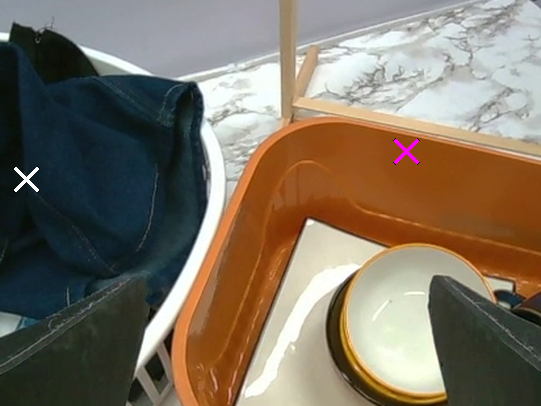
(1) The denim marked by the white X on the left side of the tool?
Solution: yep
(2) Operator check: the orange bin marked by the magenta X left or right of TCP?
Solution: right
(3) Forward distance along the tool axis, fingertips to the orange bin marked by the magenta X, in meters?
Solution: 0.245 m
